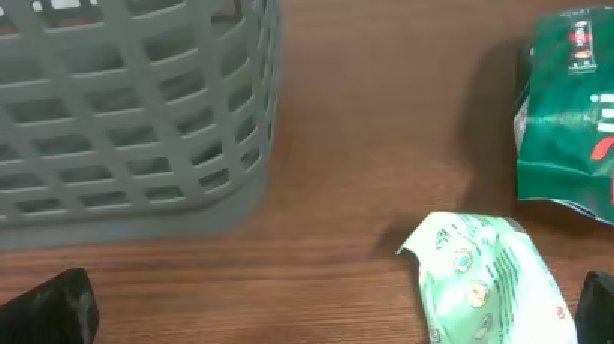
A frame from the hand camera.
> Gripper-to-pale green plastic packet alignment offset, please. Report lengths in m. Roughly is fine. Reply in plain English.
Move 0.07 metres right and 0.09 metres down.
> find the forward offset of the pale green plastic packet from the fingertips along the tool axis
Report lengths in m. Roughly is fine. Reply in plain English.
The pale green plastic packet: 0.07 metres.
